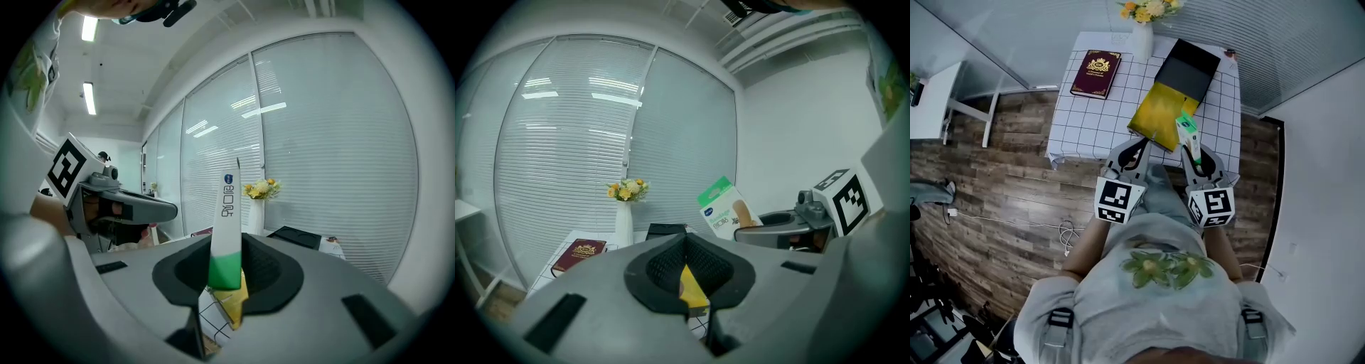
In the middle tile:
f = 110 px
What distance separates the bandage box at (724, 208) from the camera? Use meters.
0.154 meters or so.
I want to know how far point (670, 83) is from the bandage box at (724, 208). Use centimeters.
~104.8 centimeters
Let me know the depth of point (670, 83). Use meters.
About 0.715 meters.
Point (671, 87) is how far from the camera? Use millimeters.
Looks like 722 millimeters.
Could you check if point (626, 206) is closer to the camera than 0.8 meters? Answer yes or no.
yes
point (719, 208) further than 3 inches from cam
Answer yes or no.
yes
